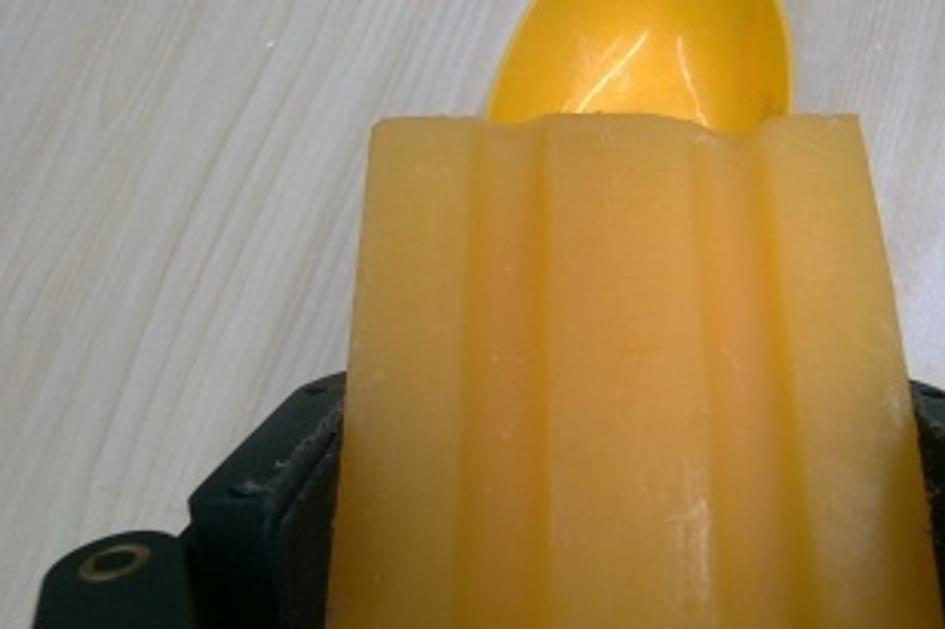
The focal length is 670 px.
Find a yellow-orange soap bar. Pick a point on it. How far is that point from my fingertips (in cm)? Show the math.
Where the fingertips would meet: at (615, 406), depth ≈ 11.2 cm
Yellow-orange soap bar: at (633, 563), depth ≈ 7.3 cm
Ahead = object depth - fingertip depth = 7.3 - 11.2 = -3.9 cm
Right of the fingertips ≈ -0.2 cm
Down from the fingertips ≈ 1.5 cm
Total distance = √(ahead² + right² + down²) = √((-3.9)² + (-0.2)² + 1.5²) = 4.2 cm
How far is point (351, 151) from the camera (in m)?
0.240
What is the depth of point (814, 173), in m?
0.085
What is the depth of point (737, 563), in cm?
7.4
